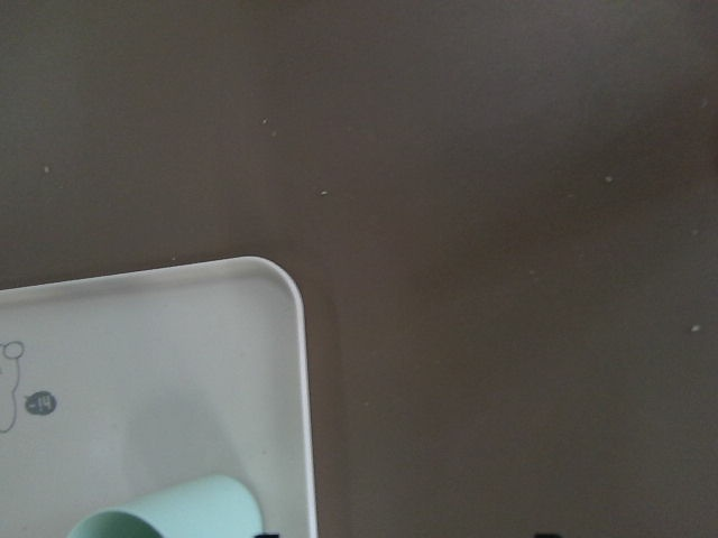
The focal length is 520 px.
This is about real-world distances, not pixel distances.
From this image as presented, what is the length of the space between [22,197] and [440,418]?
1.081ft

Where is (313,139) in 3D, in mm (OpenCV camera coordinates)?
(-28, -76, 308)

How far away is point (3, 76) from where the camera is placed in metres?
0.387

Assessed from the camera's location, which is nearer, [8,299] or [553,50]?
[553,50]

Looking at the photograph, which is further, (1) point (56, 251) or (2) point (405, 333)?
(1) point (56, 251)

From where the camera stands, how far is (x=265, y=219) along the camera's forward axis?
0.314 metres

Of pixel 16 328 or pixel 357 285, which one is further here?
pixel 16 328

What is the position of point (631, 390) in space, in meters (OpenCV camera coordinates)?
(0.131, 0.060, 0.250)

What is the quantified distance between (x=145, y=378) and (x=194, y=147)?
15.1 centimetres

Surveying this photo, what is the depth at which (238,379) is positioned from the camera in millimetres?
312

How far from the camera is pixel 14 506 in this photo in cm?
35.7

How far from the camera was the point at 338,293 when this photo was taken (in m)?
0.298

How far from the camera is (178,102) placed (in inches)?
13.33

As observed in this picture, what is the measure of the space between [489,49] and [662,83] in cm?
8.7

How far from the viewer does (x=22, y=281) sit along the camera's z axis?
1.209 feet

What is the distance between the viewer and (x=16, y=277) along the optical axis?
371mm

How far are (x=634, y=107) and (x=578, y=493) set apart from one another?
7.61 inches

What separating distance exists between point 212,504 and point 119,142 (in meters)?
0.239

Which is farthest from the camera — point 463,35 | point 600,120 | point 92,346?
point 92,346

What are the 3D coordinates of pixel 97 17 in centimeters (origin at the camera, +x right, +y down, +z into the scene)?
(-18.5, -17.6, 36.4)

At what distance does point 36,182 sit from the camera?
371 millimetres

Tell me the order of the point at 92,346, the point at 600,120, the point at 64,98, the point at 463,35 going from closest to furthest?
the point at 600,120
the point at 463,35
the point at 92,346
the point at 64,98

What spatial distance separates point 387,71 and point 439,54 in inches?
1.19
